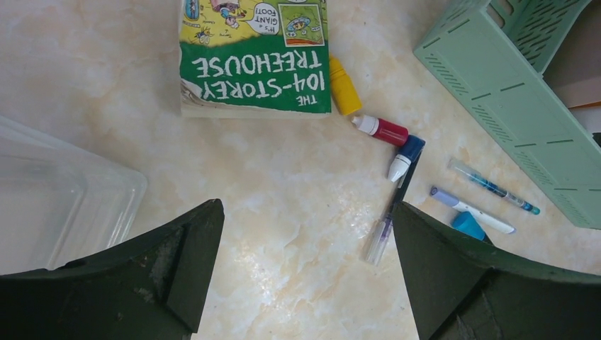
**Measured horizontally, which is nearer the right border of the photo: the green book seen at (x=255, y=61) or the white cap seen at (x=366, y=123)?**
The white cap

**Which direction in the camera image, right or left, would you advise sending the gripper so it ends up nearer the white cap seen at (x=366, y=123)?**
Right

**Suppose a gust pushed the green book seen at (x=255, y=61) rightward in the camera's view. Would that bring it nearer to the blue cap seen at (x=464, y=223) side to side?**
Yes

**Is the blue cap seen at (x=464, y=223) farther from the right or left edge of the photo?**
Left

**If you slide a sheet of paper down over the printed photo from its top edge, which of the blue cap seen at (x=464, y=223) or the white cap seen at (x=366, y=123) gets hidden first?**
The white cap

